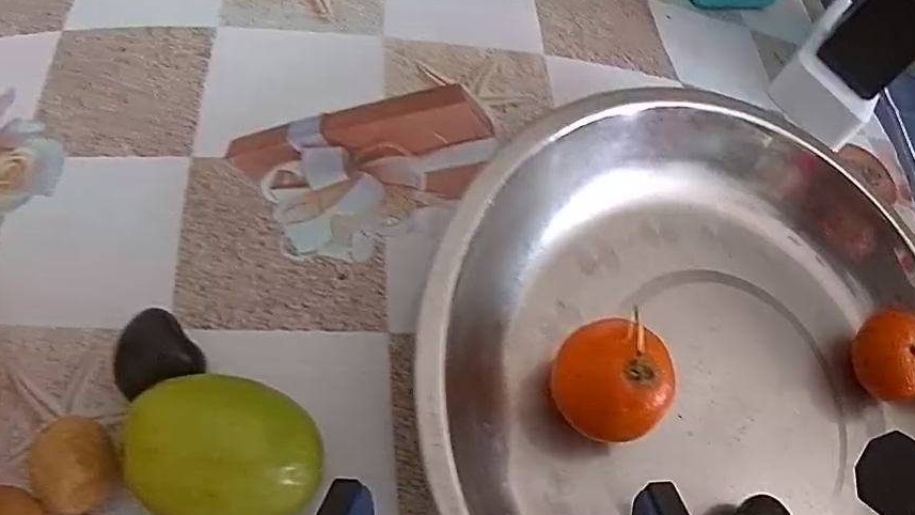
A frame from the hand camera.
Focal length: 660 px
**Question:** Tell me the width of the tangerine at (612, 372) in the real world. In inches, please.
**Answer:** Close to 1.4 in.

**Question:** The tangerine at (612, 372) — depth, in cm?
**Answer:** Approximately 17.9 cm.

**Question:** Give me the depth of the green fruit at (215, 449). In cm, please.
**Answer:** Depth: 13.8 cm.

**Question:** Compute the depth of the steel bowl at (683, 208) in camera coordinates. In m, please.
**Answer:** About 0.246 m.

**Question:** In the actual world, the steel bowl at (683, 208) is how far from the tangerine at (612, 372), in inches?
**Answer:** 3.8 in

